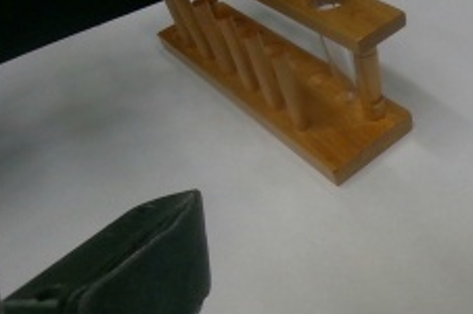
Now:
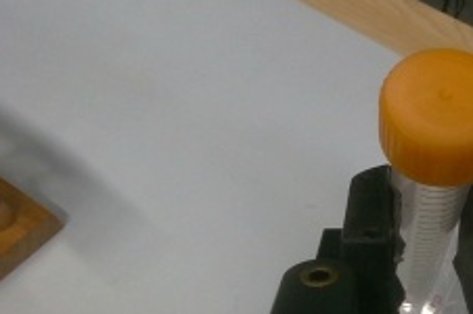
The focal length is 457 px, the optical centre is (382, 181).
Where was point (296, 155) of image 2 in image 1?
out of view
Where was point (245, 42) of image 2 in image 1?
out of view
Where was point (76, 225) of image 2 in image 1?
[420, 129]
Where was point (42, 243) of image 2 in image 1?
[398, 138]
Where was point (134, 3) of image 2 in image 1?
out of view
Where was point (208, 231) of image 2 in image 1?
out of view
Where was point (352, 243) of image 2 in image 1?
on the gripper
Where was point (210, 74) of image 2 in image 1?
out of view
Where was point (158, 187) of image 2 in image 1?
out of view
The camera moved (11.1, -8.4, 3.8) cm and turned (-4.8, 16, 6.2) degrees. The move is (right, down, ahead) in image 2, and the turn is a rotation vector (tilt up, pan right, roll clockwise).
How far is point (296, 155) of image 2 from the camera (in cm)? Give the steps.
Match in image 1: out of view, so can't triangulate
Estimated depth ~ 29.7 cm
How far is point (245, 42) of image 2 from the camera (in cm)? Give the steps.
Match in image 1: out of view, so can't triangulate
Estimated depth ~ 35.8 cm
